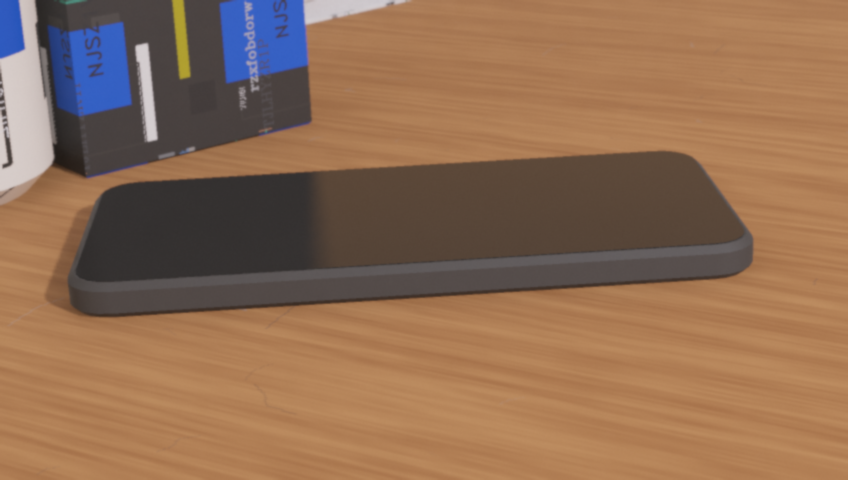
In camera coordinates, the phone at x=404, y=234 has a depth of 0.384 meters.
In camera coordinates, the spot at pixel x=173, y=23 has a depth of 0.465 meters.
In camera coordinates, the spot at pixel x=117, y=81 has a depth of 0.458 meters.
In camera coordinates, the spot at pixel x=567, y=254 has a depth of 0.369 meters.
